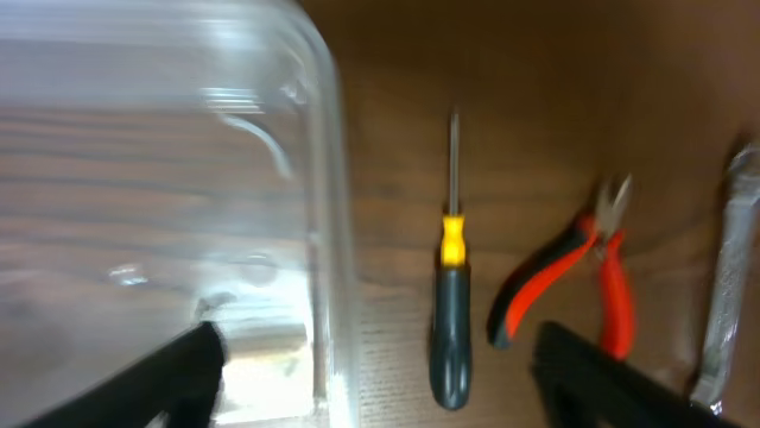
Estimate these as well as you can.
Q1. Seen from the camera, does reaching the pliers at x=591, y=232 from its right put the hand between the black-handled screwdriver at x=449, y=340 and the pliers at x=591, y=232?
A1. No.

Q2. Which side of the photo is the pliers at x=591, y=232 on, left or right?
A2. Right.

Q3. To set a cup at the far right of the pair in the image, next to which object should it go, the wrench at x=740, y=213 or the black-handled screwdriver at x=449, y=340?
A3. The wrench.

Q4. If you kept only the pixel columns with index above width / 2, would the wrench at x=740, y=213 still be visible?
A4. Yes.

